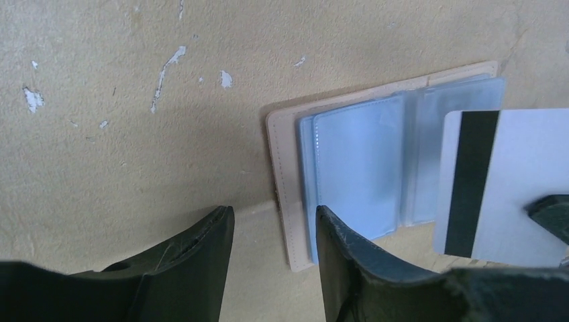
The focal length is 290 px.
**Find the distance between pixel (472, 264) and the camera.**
Roughly 26.5 cm

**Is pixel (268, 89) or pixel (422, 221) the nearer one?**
Pixel (268, 89)

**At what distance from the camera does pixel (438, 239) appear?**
Roughly 14.6 cm

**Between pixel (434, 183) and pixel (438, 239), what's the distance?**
Roughly 5.5 cm

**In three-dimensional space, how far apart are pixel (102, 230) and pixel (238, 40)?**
Roughly 10.5 cm

